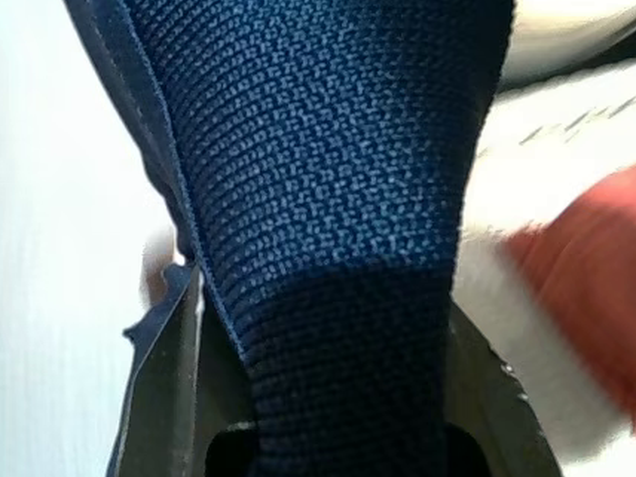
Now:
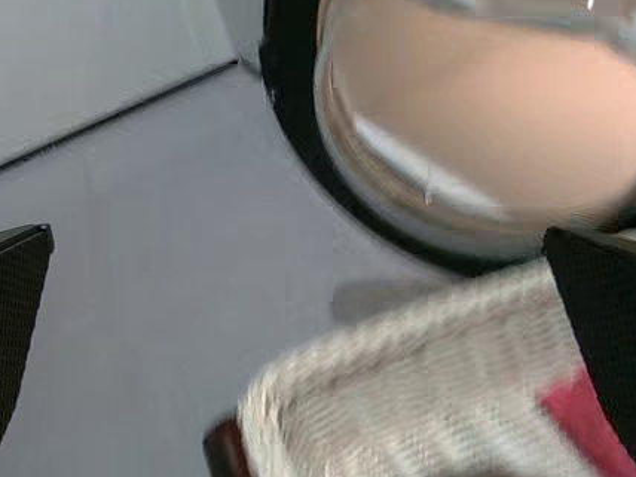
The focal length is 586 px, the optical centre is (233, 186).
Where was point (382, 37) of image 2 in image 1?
out of view
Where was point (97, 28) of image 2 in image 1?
out of view
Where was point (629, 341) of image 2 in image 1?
on the gripper
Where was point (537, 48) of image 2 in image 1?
out of view
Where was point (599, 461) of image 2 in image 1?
[556, 310]
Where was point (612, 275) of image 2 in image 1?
on the gripper
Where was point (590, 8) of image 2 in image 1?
out of view
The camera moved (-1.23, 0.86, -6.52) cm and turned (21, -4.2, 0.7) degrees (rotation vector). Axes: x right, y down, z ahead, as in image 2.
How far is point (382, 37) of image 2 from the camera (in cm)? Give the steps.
Same point in image 1: out of view, so can't triangulate
Depth ~ 42.5 cm
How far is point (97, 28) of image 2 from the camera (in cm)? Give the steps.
Same point in image 1: out of view, so can't triangulate
Depth ~ 174.9 cm
